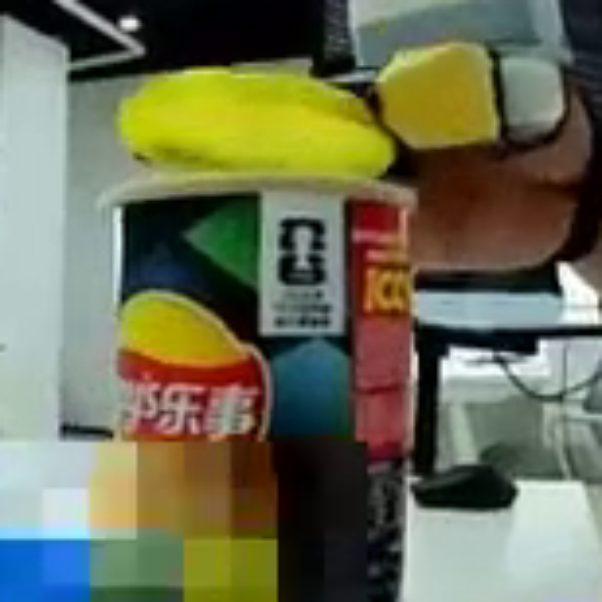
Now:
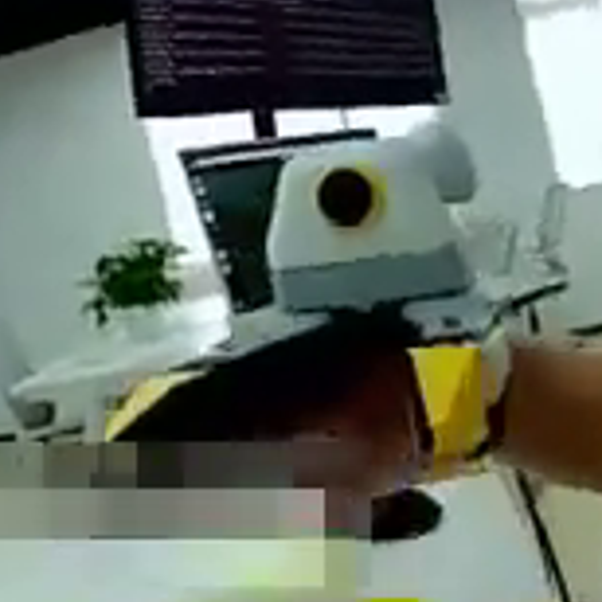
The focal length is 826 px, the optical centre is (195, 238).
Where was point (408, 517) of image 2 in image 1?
[475, 496]
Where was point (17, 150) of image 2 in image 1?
hidden
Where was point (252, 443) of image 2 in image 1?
hidden
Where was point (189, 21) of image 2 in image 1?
hidden
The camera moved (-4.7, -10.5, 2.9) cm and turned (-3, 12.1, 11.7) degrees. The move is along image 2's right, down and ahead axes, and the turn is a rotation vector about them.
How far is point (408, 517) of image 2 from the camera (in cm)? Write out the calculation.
Same point in image 1: (475, 496)
Lens distortion: too large to triangulate
Depth by eye: about 70.6 cm
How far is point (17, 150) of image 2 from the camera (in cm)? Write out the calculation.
Same point in image 1: hidden, so can't triangulate
Depth by eye: about 496.2 cm
